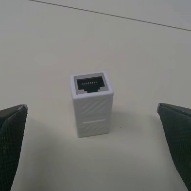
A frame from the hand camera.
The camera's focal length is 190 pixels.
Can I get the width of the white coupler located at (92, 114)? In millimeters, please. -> 20 mm
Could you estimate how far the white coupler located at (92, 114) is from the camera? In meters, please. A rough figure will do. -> 0.10 m
